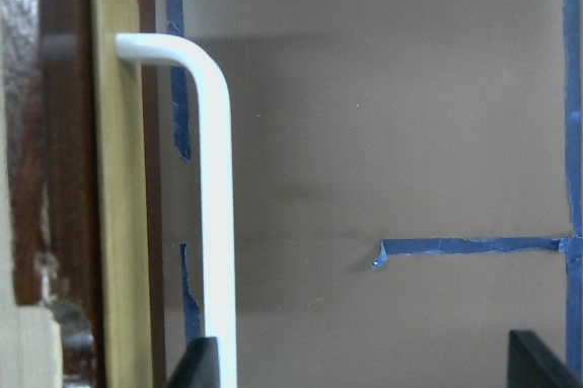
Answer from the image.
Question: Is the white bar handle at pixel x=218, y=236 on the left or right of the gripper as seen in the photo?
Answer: Left.

